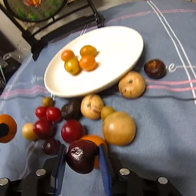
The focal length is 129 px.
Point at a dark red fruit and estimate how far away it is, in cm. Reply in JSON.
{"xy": [81, 156], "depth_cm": 10.6}
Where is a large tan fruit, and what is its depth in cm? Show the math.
Position in the image: (119, 128)
Endpoints: (118, 145), (119, 111)
Apparent size = √((119 − 118)² + (145 − 111)²) = 34 px
Actual size ≈ 4.5 cm
Depth = focal length × actual size ÷ apparent size = 129 × 4.5 ÷ 34 = 17.1 cm
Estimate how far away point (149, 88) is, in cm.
19.1
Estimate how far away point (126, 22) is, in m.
0.324
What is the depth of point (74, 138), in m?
0.191
